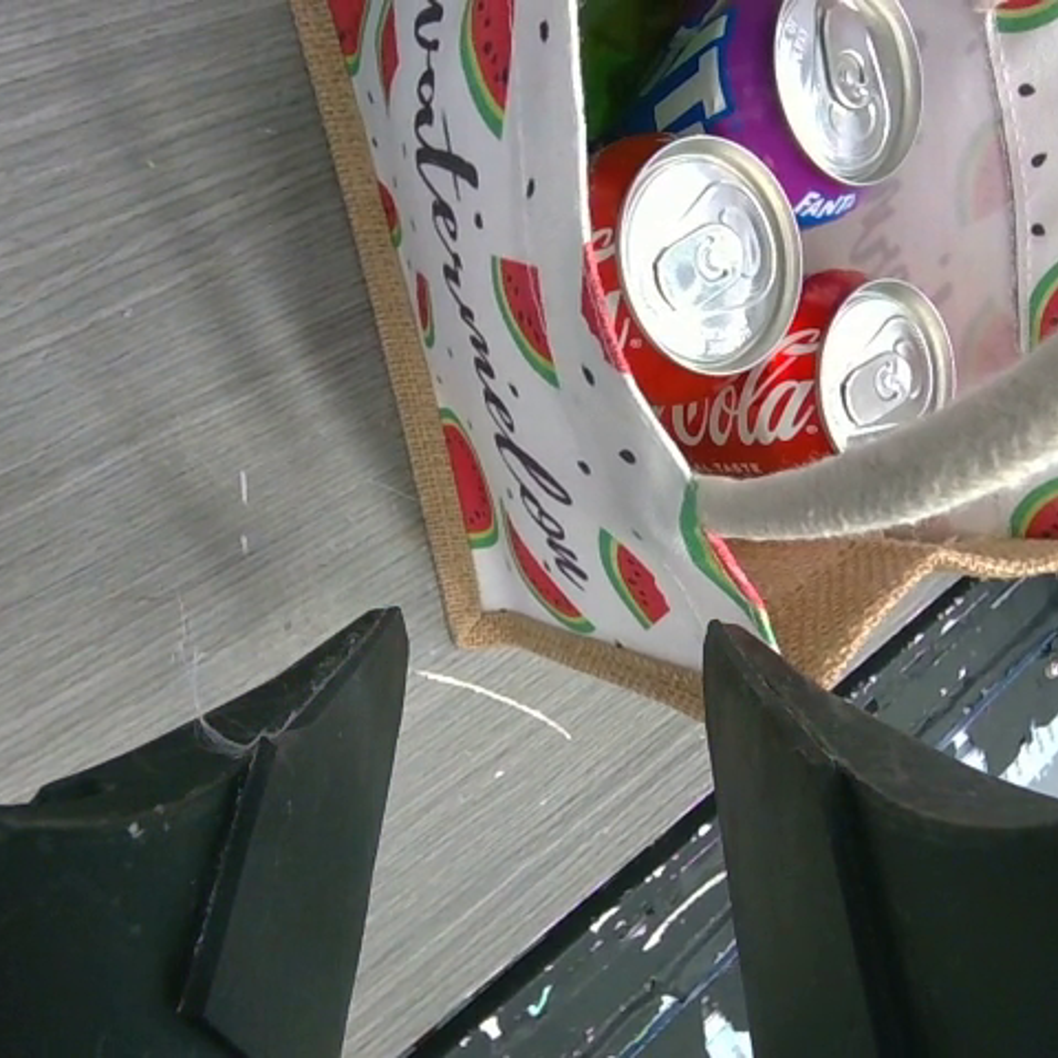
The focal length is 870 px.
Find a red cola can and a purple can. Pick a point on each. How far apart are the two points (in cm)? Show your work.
Red cola can: pixel (699, 254), depth ≈ 19.5 cm
Purple can: pixel (812, 82), depth ≈ 20.9 cm
Offset across the image ≈ 5.6 cm
Depth offset = 20.9 − 19.5 = 1.4 cm
Straight-line distance = √(offset across the image² + depth offset²) = √(5.6² + 1.4²) = 5.8 cm
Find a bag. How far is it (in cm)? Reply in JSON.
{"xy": [576, 552], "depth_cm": 21.2}
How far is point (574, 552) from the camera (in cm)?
21.4
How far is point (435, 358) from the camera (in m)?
0.26
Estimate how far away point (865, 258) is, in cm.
28.2
